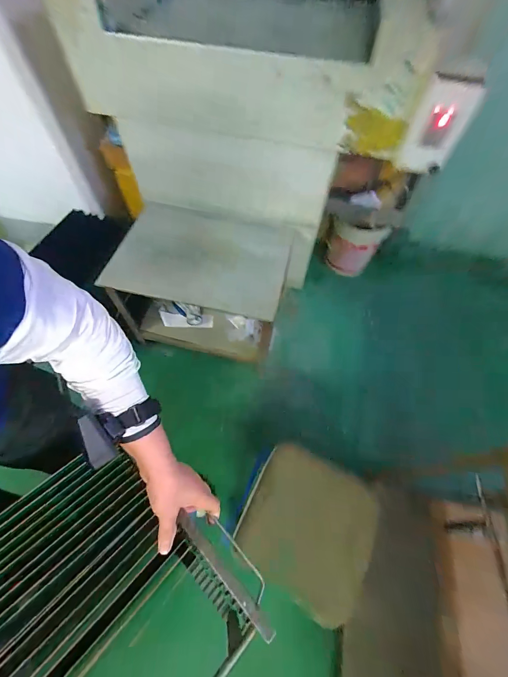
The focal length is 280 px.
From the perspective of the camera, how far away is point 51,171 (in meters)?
1.259

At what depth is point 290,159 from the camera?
96.4 centimetres

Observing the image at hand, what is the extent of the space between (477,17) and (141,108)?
1306 millimetres

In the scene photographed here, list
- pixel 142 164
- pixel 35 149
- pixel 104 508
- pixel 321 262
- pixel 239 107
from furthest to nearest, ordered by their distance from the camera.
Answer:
pixel 321 262, pixel 35 149, pixel 142 164, pixel 239 107, pixel 104 508

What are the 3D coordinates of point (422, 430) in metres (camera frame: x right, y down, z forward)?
(0.802, 0.436, 1.347)

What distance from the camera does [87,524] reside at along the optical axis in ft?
1.394

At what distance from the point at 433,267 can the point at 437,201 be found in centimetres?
35.0

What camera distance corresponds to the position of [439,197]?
4.676 feet

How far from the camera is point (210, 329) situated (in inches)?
52.47

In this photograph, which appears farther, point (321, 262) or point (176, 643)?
point (321, 262)

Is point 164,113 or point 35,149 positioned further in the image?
point 35,149

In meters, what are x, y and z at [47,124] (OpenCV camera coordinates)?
(-0.848, -0.879, 1.166)

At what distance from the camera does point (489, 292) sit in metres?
1.484

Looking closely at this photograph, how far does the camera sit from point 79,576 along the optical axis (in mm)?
389

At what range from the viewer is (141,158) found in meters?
1.065

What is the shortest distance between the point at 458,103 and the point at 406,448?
1.284 m

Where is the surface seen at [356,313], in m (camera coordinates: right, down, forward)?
(0.642, -0.156, 1.782)

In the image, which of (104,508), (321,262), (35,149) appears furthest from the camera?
(321,262)

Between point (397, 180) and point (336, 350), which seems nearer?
point (397, 180)

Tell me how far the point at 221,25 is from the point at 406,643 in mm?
2206

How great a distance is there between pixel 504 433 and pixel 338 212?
123.0cm

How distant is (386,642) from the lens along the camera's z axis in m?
1.071

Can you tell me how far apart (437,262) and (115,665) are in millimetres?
2362
